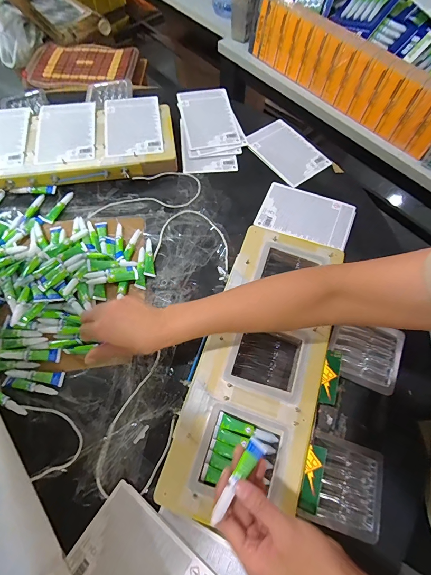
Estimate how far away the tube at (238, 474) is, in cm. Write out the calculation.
Opposite edges: (260, 441), (215, 527)
Actual size: about 9.2 cm
Size in pixels = sqrt((260 - 215)^2 + (527 - 441)^2) = 97 px
Focal length: about 300 px
Depth = focal length * actual size / size in pixels = 300 * 9.2 / 97 = 28.5 cm
